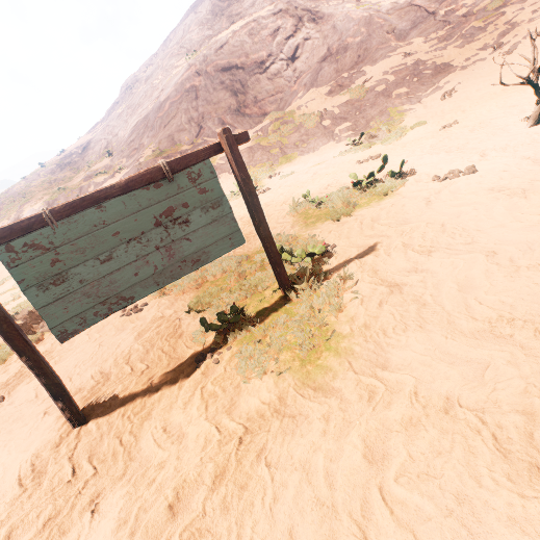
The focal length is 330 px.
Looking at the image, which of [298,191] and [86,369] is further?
[298,191]

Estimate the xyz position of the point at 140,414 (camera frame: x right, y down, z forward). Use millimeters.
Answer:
(-1325, 1469, 3458)

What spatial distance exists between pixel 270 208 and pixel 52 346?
646 centimetres

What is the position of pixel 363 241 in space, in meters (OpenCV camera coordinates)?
(1.47, -0.46, 5.29)

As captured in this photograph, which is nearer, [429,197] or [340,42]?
[429,197]

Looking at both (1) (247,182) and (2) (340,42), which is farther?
(2) (340,42)

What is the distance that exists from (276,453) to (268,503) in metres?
0.34

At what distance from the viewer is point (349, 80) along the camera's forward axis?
19.2 meters

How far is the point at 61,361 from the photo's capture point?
208 inches

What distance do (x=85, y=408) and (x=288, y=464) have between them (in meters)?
2.69

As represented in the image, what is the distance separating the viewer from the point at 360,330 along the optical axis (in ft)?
11.1

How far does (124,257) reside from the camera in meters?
3.63

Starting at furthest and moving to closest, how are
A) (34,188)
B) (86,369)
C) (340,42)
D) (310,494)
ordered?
(34,188) > (340,42) > (86,369) > (310,494)

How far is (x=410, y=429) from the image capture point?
231cm

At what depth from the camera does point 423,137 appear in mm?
10906

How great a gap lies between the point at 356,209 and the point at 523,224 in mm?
3150

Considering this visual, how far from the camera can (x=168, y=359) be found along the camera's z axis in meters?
4.24

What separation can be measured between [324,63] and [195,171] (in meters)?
22.0

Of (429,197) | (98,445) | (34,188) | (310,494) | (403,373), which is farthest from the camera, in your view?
(34,188)

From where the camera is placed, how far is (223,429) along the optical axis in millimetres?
2905

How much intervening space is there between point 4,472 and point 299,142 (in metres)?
16.8

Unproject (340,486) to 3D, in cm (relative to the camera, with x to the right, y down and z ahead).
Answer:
(43, 133, 214)

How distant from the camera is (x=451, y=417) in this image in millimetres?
2269
